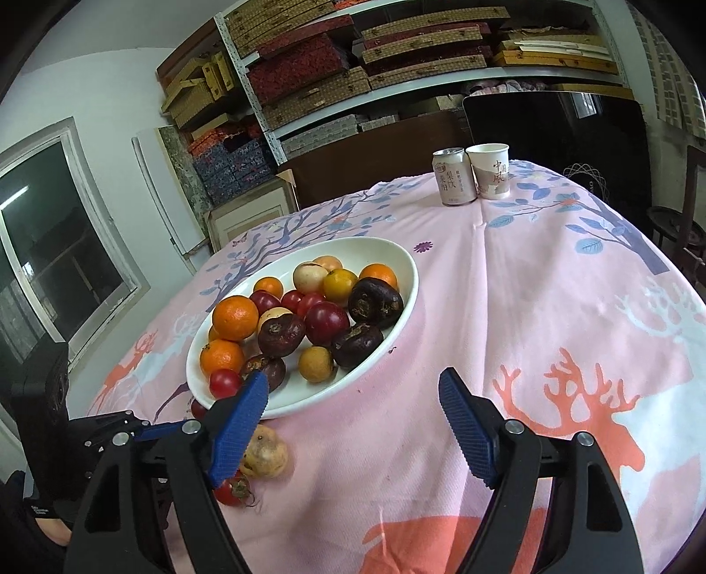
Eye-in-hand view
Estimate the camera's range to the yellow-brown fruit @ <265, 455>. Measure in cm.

approximately 14.1cm

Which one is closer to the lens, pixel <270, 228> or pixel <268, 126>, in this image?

pixel <270, 228>

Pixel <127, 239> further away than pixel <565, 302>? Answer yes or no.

yes

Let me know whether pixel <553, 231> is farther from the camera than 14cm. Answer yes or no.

yes

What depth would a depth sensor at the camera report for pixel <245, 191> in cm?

approximately 128.2cm

